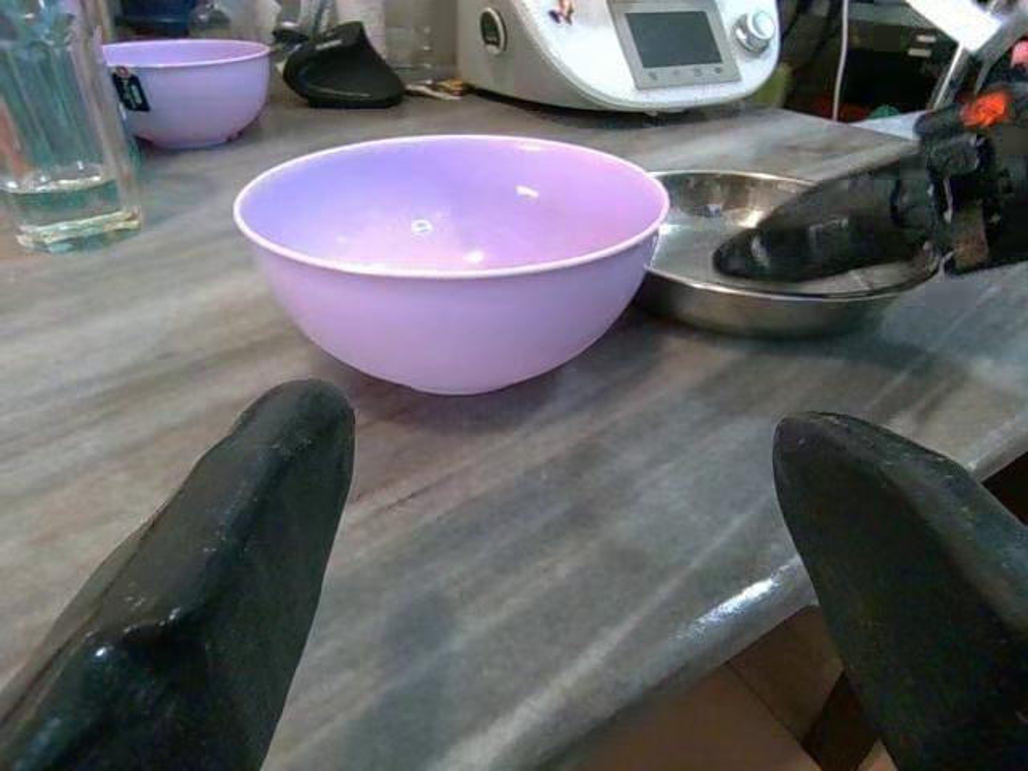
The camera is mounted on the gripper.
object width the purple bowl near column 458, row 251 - 115 millimeters
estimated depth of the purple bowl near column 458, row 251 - 274 millimeters
